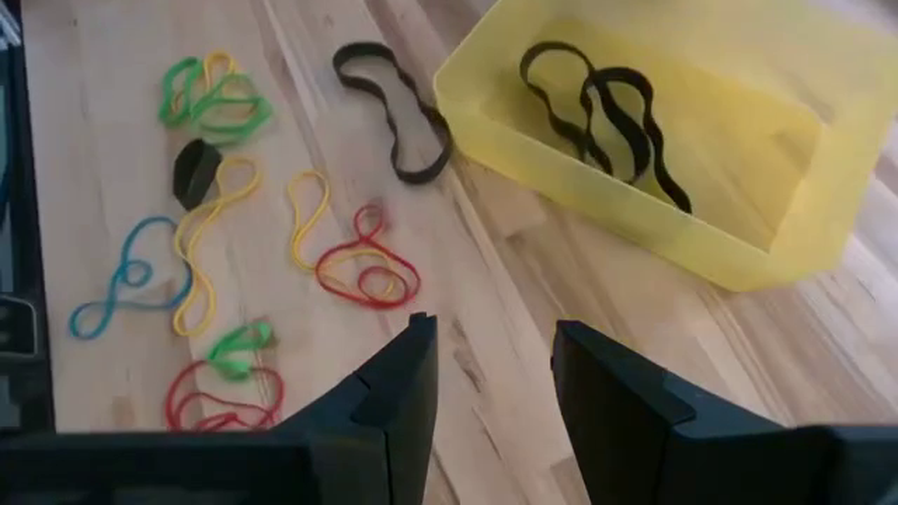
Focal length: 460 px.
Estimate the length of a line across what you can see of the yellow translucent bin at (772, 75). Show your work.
True span ~ 25.7 cm
Opposite edges: (475, 28), (864, 184)
Span in pixels = sqrt((864 - 475)**2 + (184 - 28)**2) = 419 px
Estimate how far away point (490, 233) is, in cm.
33.0
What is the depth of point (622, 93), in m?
0.364
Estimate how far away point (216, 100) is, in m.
0.396
